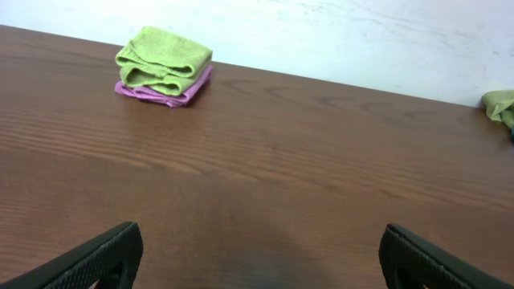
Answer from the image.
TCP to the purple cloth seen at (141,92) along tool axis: 33 centimeters
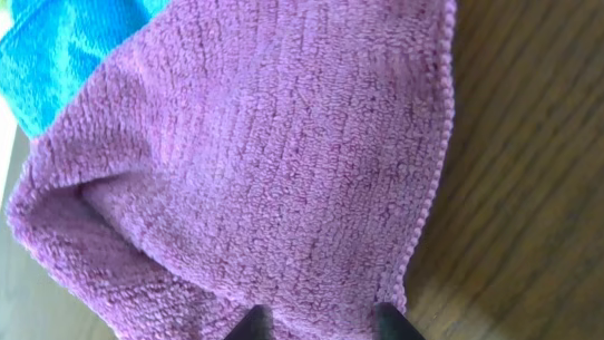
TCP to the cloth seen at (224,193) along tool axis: 5 centimeters
